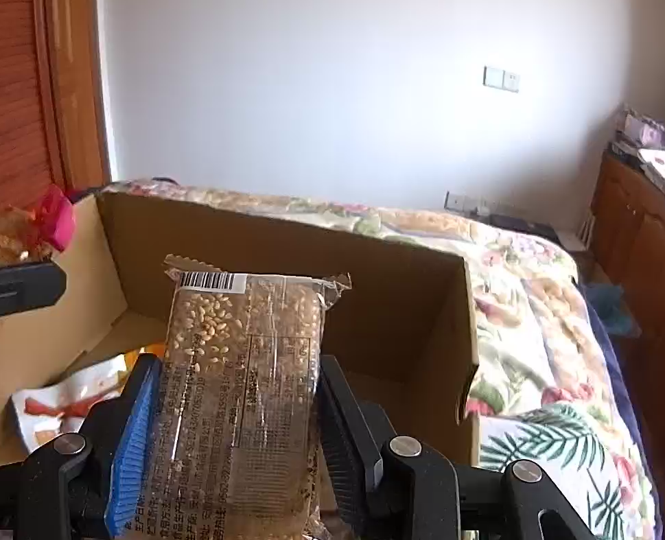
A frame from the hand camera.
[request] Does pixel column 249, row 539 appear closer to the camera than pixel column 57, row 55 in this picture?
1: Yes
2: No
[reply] 1
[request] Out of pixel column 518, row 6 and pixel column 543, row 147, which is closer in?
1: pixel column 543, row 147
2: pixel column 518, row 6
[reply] 2
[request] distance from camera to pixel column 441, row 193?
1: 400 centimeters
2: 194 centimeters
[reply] 2
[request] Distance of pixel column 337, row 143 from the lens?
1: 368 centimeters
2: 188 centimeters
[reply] 2
